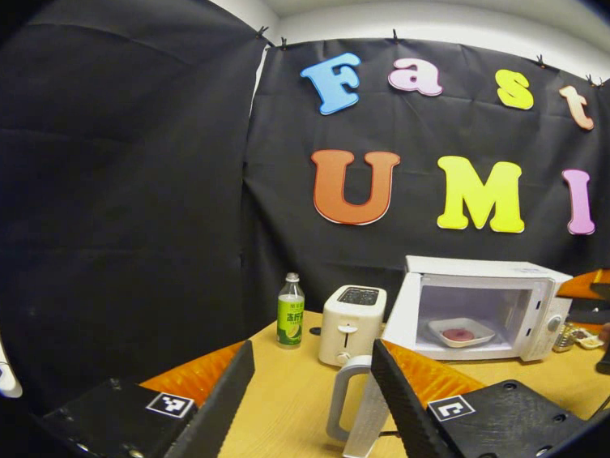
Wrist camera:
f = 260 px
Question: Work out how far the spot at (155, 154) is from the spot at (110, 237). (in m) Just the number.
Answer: 0.31

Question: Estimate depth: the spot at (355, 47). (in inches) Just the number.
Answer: 35

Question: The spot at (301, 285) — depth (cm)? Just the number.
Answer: 94

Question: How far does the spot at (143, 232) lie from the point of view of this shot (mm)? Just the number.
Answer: 666

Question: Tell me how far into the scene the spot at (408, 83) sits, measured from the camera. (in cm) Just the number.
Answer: 83

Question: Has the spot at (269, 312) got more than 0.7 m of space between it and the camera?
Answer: Yep.

